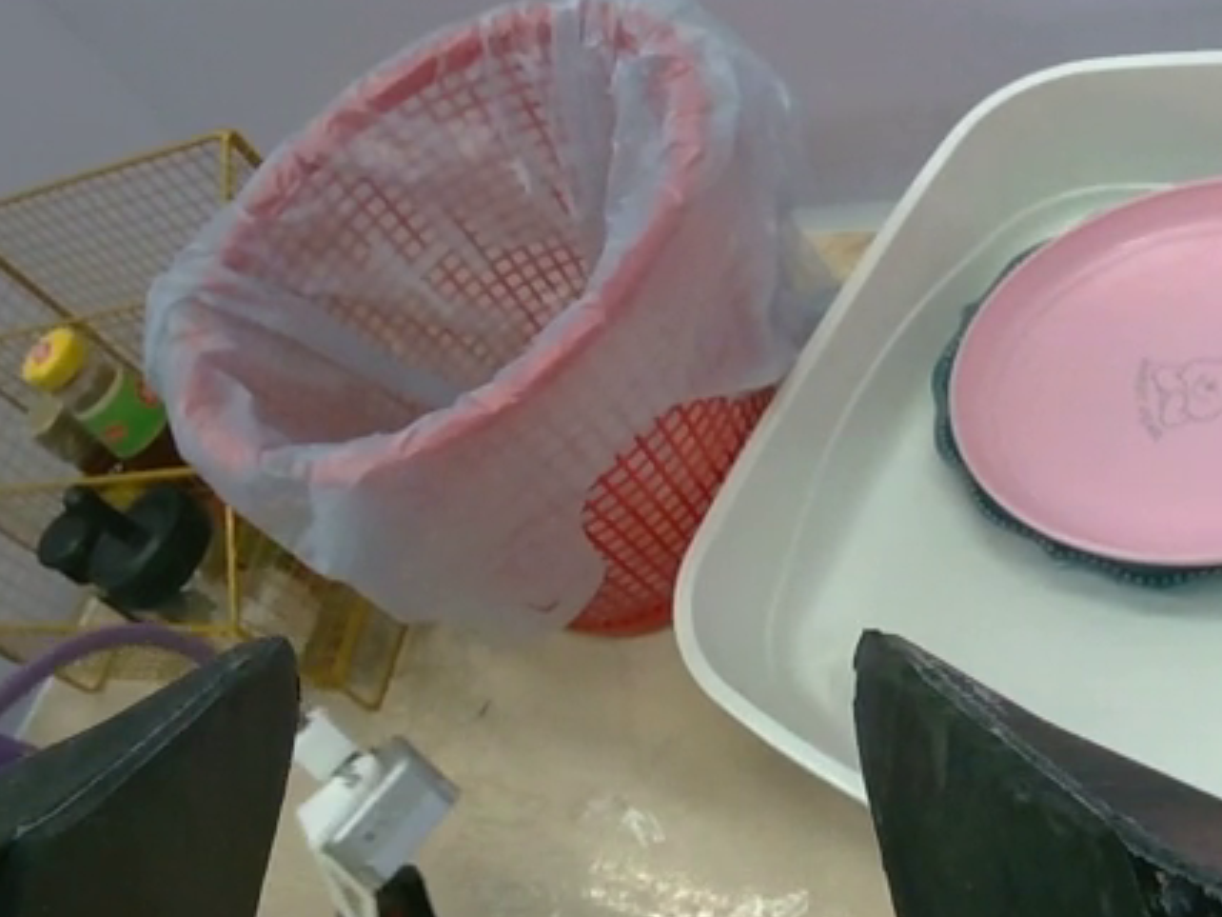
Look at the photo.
<question>Tell me the width of the plastic bag in the real world. Tell me briefly.</question>
<answer>26.3 cm, roughly.</answer>
<question>What's the z-distance of the plastic bag from the camera? Tell me briefly.</question>
<answer>57.7 cm or so.</answer>
<question>Please report the distance between the lens and the pink plate. Tell me briefly.</question>
<answer>I'd estimate 47.1 cm.</answer>
